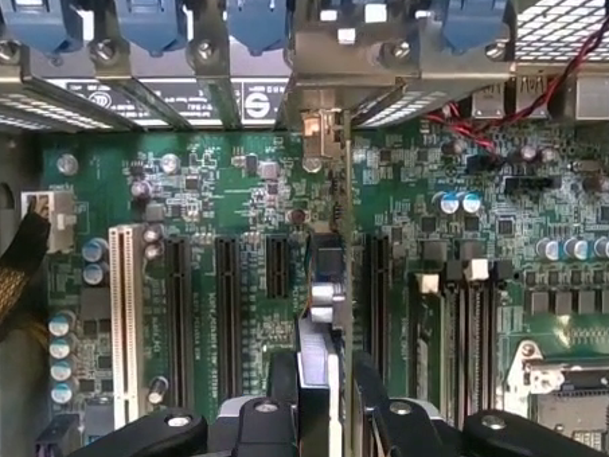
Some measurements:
in the picture how much farther away point [285, 184] is than point [143, 31]
In centimeters, please. Round it. Digits only.
=> 12
in the picture how much farther away point [386, 311] is than point [49, 121]
In centimeters, please. Round it. Digits only.
=> 5
How far off is point [239, 178] from whoever took this picture? In centimeters, please. Round it. Digits only.
=> 22
Please tell me the depth of point [179, 274] as seen from the camera. In centimeters, please. Round it. Digits only.
=> 21
What distance separates point [213, 136] from the camera? In centimeters, please. Round it. Digits only.
=> 22
What's the straight distance from point [143, 31] over to point [179, 274]? In centimeters, please. Round it. Digits only.
=> 13
How far is point [386, 311] to point [213, 136]? In centimeters, please. Round it. Digits only.
=> 10
